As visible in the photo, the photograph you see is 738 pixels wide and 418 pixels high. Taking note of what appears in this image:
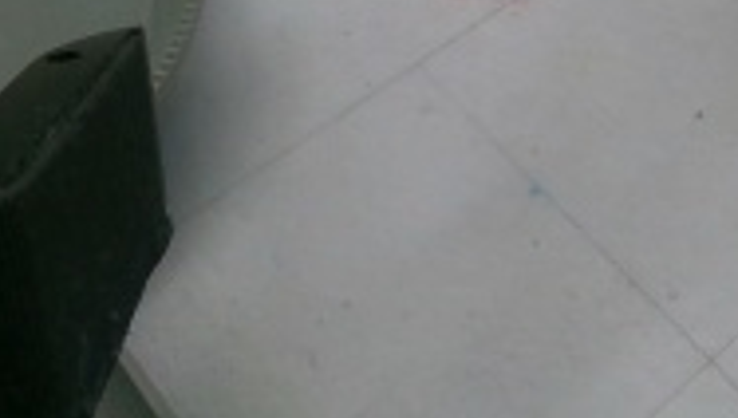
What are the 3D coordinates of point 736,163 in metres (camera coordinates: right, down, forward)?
(0.082, -0.010, 0.186)

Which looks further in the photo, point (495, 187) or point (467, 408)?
point (495, 187)

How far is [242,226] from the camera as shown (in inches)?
7.39

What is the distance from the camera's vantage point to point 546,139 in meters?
0.192

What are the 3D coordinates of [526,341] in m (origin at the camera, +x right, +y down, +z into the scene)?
(0.032, 0.026, 0.173)

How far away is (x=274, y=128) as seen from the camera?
198 millimetres

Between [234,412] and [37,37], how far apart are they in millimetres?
107

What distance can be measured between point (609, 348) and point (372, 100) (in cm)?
7.7

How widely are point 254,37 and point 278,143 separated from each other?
0.031m

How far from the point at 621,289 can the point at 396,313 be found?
47mm

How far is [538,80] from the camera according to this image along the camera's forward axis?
0.654ft

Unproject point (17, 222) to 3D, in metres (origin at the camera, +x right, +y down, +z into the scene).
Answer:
(-0.030, 0.001, 0.074)

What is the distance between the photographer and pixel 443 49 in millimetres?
205

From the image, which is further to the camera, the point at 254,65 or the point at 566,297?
the point at 254,65

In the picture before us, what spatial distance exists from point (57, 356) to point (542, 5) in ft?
0.525

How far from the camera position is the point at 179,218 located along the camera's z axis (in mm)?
190

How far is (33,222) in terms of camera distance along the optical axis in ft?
0.252

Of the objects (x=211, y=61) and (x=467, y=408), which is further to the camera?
(x=211, y=61)

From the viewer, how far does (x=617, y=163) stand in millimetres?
188

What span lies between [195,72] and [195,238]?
4.4 cm

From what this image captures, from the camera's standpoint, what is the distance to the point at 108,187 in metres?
0.092
